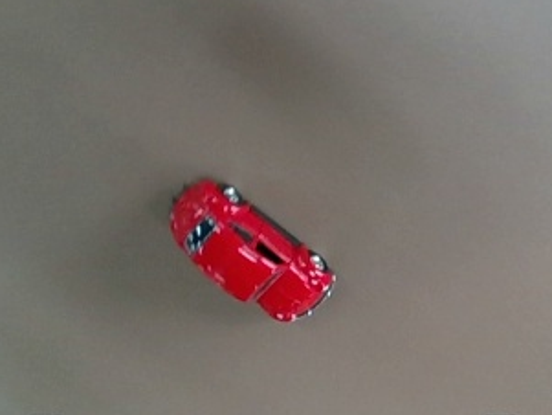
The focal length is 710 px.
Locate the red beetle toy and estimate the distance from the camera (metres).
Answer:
(252, 252), 0.415 metres

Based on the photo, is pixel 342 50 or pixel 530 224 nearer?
pixel 342 50

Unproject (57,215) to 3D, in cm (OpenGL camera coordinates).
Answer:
(-13.5, -0.4, -45.3)

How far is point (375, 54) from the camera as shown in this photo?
38.7 centimetres

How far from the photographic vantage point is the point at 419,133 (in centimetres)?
40.5

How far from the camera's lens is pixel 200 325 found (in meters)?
0.48

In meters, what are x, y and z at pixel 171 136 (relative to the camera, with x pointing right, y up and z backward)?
(-0.061, 0.042, -0.422)

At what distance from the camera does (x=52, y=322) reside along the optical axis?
19.31 inches

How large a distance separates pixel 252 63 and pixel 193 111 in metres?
0.05

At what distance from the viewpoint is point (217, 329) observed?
18.93 inches

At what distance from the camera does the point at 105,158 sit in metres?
0.43

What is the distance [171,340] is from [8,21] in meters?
0.23

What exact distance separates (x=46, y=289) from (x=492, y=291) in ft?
0.95

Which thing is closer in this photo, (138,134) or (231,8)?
(231,8)

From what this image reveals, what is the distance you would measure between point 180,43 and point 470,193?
190 millimetres

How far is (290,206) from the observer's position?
0.43 metres

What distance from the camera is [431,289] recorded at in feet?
1.48

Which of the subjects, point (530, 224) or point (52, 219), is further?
point (52, 219)
